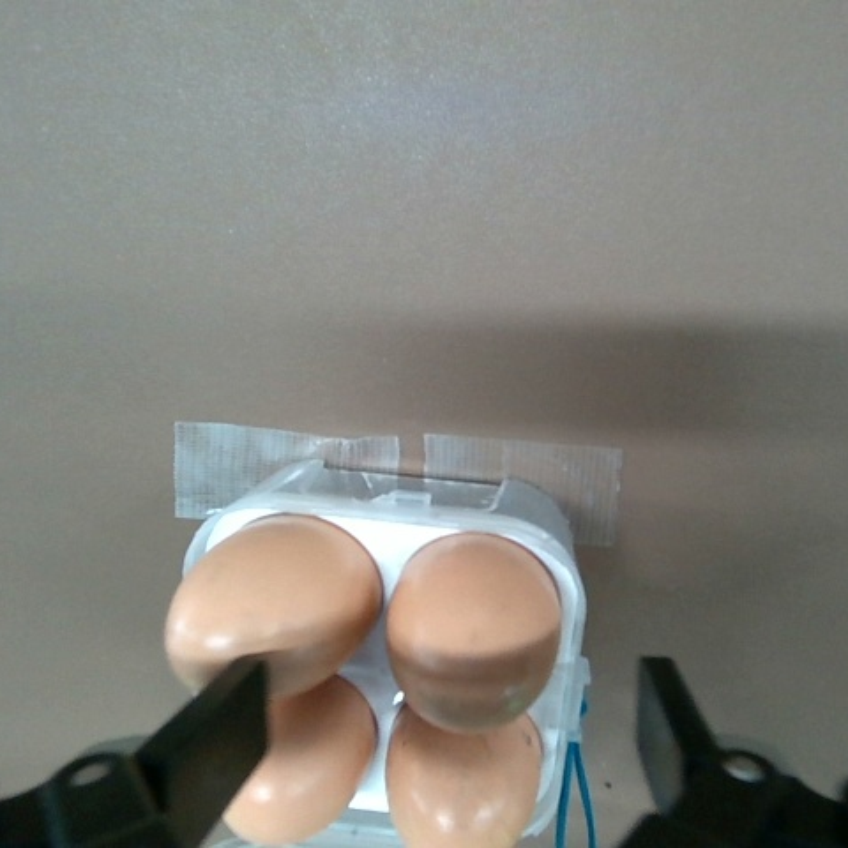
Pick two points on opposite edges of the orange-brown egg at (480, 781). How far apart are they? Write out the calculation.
Real size ≈ 3.8 cm
Opposite edges: (388, 775), (537, 786)
Size in the image = √((537 - 388)² + (786 - 775)²) = 149 px
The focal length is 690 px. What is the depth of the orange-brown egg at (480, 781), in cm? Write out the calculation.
Depth = focal length · real size / size in the image = 690 · 3.8 / 149 = 17.6 cm
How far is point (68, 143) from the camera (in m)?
0.179
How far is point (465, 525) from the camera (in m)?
0.168
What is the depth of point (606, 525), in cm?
20.1
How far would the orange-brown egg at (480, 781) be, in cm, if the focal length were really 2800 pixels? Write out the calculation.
Depth = focal length · real size / size in the image = 2800 · 3.8 / 149 = 71.4 cm
